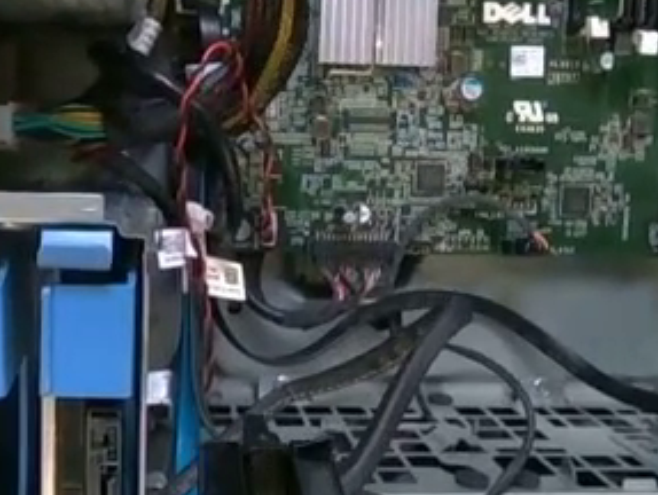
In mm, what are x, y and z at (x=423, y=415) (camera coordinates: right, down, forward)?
(34, 64, 358)

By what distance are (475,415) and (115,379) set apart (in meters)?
0.19

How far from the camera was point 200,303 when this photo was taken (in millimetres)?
283

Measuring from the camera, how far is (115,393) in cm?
20.6

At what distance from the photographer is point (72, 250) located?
195 millimetres

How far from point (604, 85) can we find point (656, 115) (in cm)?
2.5

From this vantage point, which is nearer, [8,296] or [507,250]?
[8,296]

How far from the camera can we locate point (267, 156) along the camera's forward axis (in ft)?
1.11

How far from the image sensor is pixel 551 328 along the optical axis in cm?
38.9

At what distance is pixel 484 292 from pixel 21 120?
20.5 cm

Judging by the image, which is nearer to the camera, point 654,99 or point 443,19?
point 443,19

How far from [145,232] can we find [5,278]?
0.03 metres

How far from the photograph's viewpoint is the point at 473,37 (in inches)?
13.81

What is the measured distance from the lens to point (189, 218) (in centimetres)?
28.9

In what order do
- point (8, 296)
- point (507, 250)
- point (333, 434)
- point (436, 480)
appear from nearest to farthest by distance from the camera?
1. point (8, 296)
2. point (436, 480)
3. point (333, 434)
4. point (507, 250)

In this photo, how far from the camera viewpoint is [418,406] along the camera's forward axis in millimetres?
368

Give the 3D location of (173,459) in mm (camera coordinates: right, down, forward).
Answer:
(-46, 62, 267)
